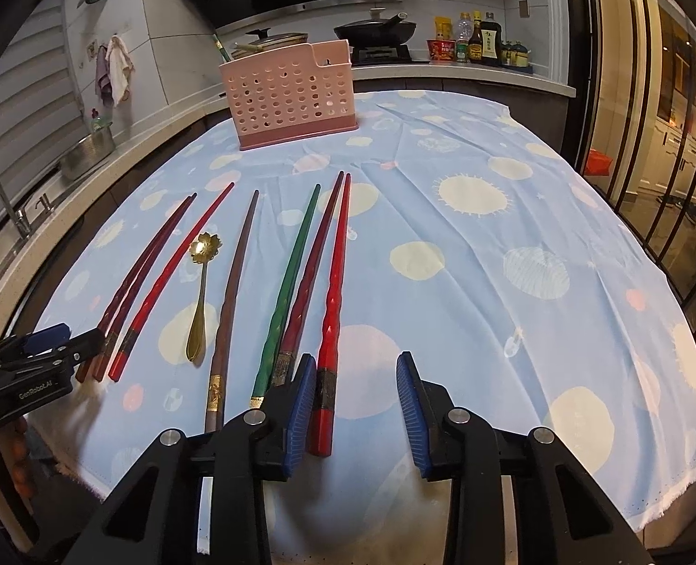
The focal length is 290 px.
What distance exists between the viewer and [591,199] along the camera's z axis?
21.3 cm

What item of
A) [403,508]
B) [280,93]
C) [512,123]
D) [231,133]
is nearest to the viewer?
[403,508]

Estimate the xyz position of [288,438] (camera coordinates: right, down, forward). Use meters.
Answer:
(-0.016, 0.041, 0.067)

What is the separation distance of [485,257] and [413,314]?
6.6 cm

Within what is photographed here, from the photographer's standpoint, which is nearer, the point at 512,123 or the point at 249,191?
the point at 249,191

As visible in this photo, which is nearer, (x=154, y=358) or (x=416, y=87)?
(x=154, y=358)

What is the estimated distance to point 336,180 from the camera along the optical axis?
26.3 cm

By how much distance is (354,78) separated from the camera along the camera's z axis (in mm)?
721

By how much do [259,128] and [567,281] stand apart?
0.42 meters

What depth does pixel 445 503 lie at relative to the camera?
82 millimetres

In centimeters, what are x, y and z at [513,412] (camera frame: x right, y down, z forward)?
(7.3, 5.7, 10.3)

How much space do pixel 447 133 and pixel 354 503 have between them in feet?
1.32

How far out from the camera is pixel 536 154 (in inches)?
11.19

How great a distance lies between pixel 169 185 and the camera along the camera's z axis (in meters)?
0.35

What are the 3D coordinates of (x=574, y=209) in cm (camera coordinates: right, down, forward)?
(20.8, -7.0, 19.9)

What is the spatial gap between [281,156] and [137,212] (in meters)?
0.22

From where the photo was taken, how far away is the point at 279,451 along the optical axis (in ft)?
0.20

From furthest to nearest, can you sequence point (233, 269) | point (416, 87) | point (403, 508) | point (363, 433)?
1. point (416, 87)
2. point (233, 269)
3. point (363, 433)
4. point (403, 508)

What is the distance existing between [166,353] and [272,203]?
0.518 ft

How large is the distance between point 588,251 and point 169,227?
38.3 cm

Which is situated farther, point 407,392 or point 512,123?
point 512,123

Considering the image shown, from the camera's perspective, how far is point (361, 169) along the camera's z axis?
0.27 meters

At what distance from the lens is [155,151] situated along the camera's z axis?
1.902 ft
